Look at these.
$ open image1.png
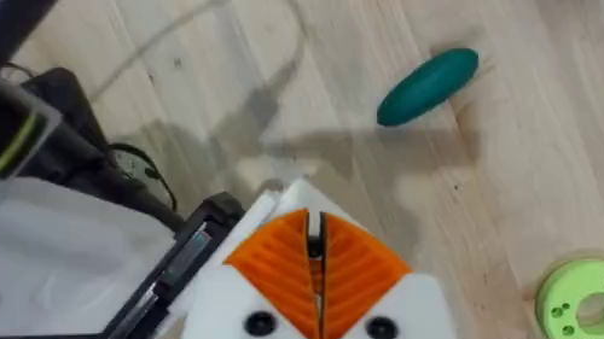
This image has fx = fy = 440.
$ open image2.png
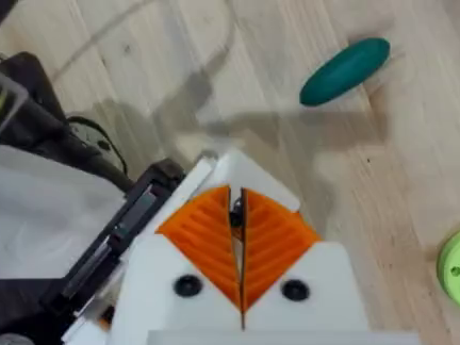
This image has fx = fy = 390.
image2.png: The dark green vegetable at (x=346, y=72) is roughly 3.5 cm across.
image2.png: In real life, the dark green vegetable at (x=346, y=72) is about 9.2 cm long.
